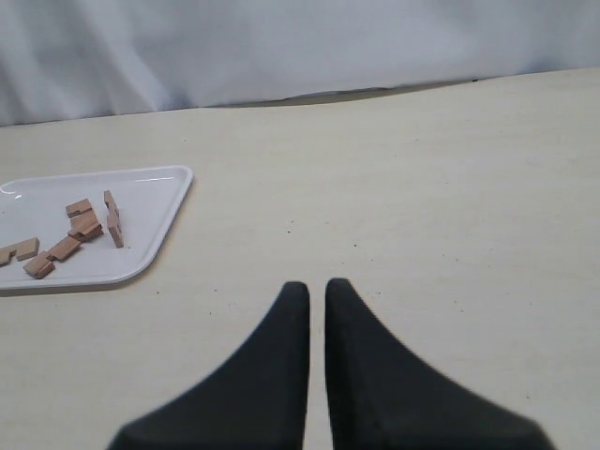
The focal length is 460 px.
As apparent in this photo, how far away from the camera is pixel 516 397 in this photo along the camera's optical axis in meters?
0.280

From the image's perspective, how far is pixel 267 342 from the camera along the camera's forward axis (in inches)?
3.34

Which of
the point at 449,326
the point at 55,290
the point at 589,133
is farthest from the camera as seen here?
the point at 589,133

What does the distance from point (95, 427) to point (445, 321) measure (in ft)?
0.811

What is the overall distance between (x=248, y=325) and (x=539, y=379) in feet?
0.652

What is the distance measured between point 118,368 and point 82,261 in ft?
0.494

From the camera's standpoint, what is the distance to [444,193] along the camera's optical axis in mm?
457

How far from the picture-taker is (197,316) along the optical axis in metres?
0.371

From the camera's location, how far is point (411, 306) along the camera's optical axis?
34.7cm

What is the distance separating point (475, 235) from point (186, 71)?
1.604 feet

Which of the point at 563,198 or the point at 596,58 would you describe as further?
the point at 596,58

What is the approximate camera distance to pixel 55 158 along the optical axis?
652 millimetres

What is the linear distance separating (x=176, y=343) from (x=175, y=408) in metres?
0.308

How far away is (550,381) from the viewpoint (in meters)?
0.285

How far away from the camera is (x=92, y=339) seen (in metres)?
0.367

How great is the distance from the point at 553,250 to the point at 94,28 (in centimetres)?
63.8

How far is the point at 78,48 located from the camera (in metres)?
0.687

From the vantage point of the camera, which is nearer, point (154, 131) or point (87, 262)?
point (87, 262)

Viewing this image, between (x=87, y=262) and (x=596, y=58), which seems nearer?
(x=87, y=262)

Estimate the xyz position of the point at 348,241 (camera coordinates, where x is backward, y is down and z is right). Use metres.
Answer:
(-0.419, 0.032, 0.045)

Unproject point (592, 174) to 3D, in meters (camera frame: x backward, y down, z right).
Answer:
(-0.447, -0.030, 0.282)

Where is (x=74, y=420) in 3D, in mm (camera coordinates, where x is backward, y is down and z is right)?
(-310, 142, -149)

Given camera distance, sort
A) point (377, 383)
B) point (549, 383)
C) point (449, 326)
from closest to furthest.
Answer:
1. point (377, 383)
2. point (549, 383)
3. point (449, 326)
